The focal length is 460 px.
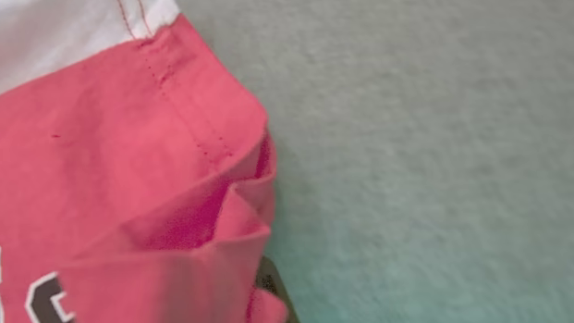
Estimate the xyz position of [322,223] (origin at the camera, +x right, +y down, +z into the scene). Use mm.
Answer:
(8, 14, 103)

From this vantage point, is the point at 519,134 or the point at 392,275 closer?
the point at 392,275

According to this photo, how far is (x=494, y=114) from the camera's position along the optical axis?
0.12 m

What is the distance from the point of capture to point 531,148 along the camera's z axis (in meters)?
0.12

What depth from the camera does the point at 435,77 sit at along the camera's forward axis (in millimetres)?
129

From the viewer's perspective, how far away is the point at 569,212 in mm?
109

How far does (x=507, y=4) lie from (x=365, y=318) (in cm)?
10.6

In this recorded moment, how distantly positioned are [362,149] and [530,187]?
1.53 inches

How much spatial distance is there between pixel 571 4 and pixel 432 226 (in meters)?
0.09

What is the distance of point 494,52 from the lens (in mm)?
136

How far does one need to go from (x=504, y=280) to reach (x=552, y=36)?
0.08 m

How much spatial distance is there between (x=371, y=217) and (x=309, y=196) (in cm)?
1.5

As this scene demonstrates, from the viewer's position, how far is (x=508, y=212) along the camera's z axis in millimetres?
108

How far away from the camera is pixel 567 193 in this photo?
0.366 ft

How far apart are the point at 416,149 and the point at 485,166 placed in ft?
0.05

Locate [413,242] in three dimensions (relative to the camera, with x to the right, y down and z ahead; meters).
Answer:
(0.028, 0.018, 0.102)

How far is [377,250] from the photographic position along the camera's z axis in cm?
10.1

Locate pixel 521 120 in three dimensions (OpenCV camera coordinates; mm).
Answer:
(58, -9, 123)

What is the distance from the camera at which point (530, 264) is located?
0.10m
